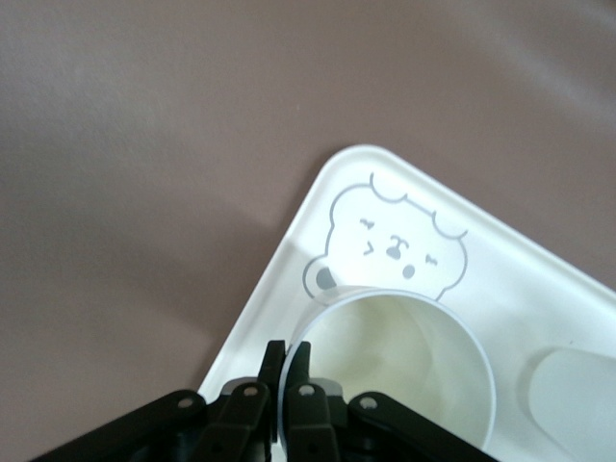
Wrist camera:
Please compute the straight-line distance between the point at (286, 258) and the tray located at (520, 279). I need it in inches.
6.5 inches
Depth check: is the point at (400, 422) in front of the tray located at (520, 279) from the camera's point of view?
yes
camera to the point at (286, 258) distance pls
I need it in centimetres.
23.6 centimetres
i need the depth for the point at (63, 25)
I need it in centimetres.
21.6 centimetres
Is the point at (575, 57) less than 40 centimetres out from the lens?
yes
